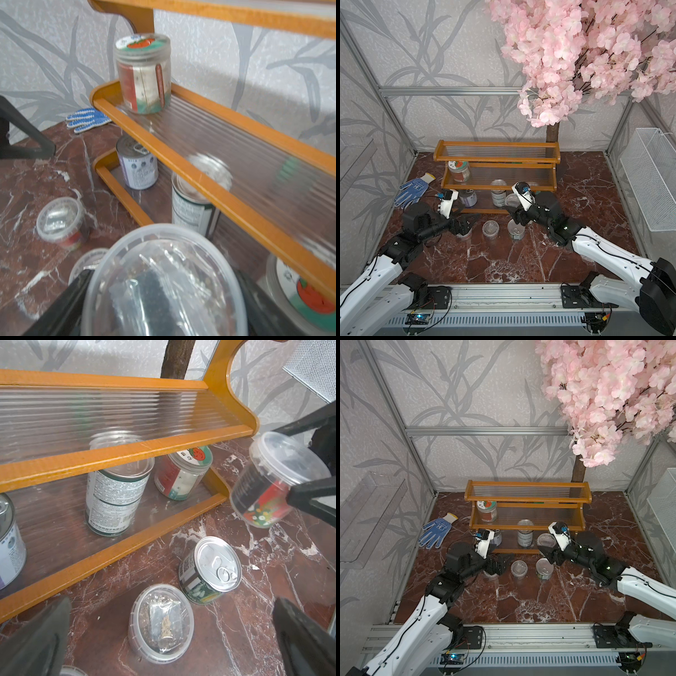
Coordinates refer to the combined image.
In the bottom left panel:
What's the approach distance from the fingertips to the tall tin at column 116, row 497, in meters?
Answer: Approximately 0.154 meters
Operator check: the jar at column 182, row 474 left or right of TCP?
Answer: Right
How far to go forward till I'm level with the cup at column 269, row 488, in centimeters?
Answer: Approximately 9.2 centimeters
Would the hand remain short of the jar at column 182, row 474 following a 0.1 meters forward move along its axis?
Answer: Yep
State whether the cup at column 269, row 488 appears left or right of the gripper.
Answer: Right
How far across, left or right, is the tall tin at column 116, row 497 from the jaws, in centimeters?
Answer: Left: 6.2 centimeters
